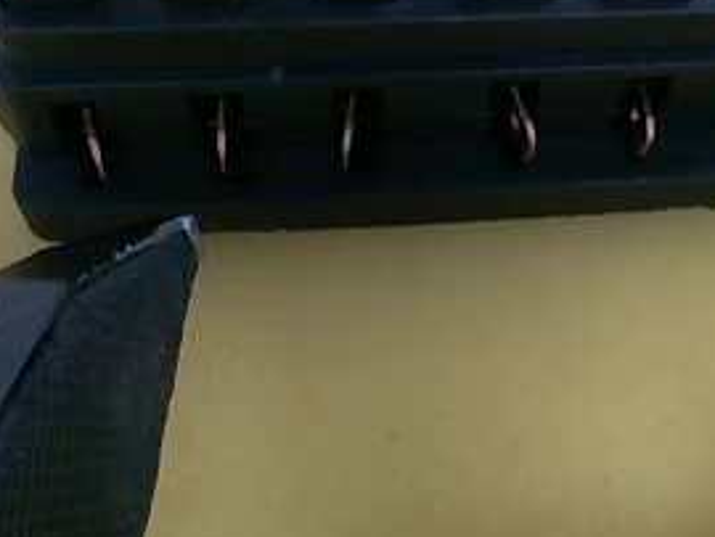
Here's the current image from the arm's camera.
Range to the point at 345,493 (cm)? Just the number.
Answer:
11.2
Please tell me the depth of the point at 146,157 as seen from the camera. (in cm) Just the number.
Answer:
11.9
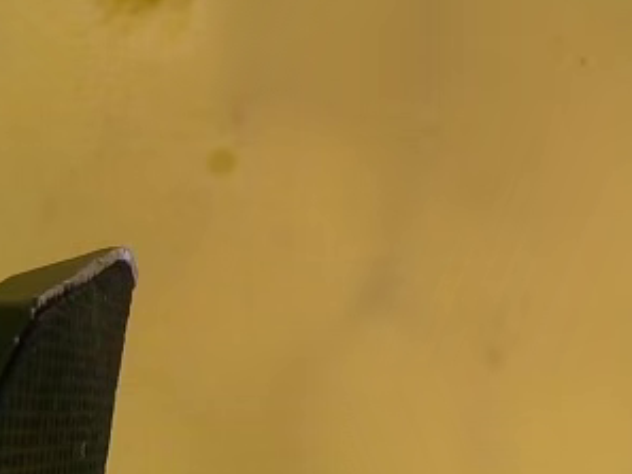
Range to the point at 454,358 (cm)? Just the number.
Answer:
13.8
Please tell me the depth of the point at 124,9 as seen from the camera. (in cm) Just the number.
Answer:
14.0
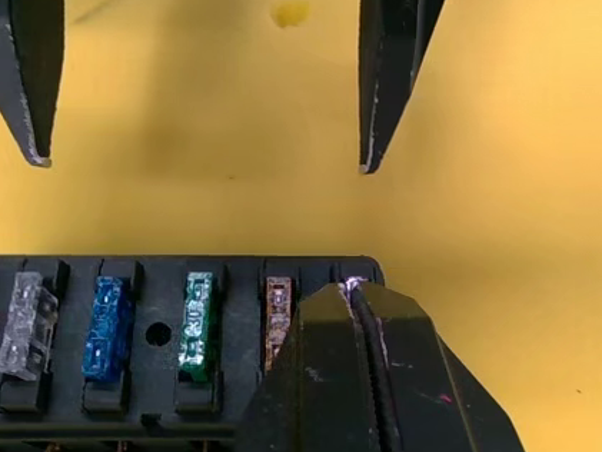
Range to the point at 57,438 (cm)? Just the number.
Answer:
9.8
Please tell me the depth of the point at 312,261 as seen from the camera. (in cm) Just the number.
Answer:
12.0
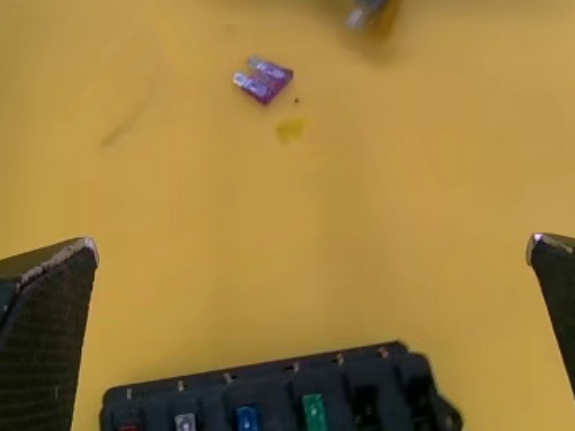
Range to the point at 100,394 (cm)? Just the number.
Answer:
18.9
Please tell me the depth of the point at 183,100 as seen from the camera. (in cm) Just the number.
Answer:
23.8
